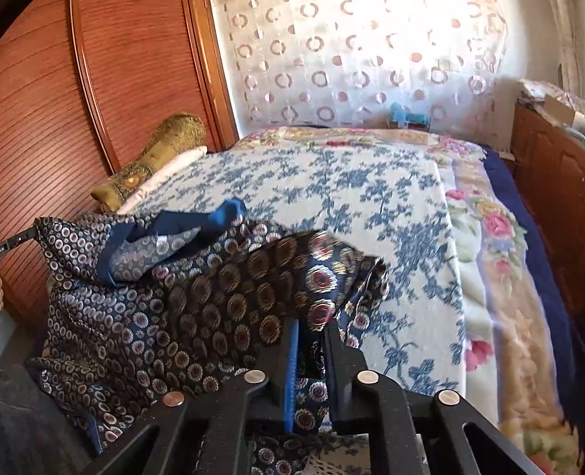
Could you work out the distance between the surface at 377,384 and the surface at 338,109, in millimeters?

Straight line: 2190 mm.

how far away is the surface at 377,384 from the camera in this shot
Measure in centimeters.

I'd estimate 6.8 cm.

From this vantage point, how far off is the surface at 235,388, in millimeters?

Roughly 69 mm from the viewpoint.

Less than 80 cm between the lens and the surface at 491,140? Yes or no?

no

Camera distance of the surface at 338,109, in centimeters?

Maybe 194.7 cm.

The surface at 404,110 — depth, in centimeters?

172.4 cm from the camera.

